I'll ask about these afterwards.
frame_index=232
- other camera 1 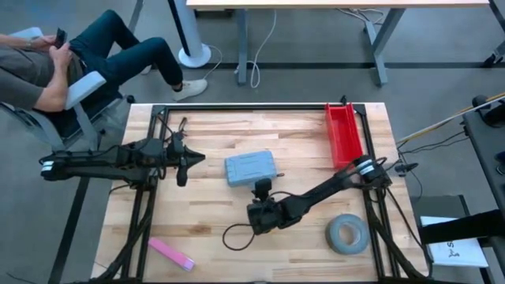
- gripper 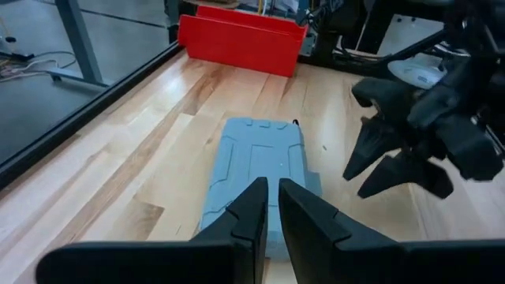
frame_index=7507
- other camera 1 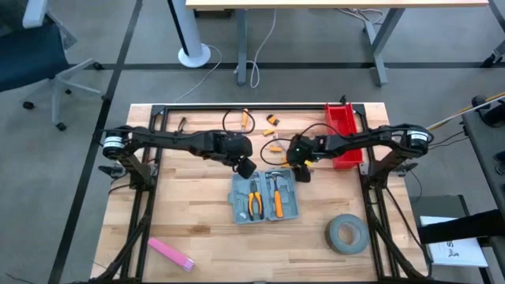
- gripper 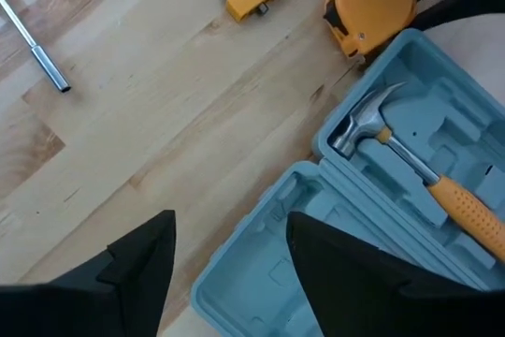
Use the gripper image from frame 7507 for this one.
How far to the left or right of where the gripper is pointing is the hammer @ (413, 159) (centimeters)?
13.6 cm right, more or less.
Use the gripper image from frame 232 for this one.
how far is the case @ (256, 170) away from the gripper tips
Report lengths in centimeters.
Around 20.1 cm to the case @ (256, 170).
